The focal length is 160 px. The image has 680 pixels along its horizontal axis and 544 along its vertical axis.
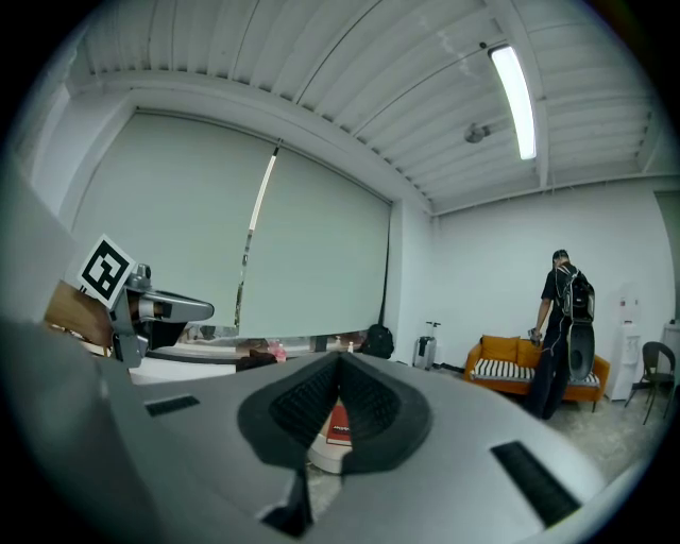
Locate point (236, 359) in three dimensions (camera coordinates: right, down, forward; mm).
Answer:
(-921, 743, 1119)

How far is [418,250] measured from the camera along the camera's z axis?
231.1 cm

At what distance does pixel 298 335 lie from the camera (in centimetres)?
138.8

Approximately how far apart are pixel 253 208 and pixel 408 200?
84.98 inches

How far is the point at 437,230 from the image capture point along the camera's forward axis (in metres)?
2.670

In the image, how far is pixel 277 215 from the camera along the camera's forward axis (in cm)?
132.4

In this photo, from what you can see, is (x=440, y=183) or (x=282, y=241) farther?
(x=440, y=183)

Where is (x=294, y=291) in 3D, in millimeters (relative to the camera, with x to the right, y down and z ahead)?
(-440, 168, 1394)

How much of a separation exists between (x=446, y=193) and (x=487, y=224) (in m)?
0.843

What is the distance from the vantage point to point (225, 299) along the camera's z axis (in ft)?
3.474

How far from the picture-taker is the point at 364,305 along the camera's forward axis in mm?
1934

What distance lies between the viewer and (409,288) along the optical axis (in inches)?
83.00

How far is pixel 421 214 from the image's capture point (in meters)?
2.508

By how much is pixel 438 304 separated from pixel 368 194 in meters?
2.092

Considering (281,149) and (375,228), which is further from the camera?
(375,228)

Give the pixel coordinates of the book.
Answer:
[338,422]

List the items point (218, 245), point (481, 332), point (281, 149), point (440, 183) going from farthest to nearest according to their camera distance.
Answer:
1. point (440, 183)
2. point (481, 332)
3. point (281, 149)
4. point (218, 245)

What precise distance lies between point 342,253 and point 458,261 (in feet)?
6.526
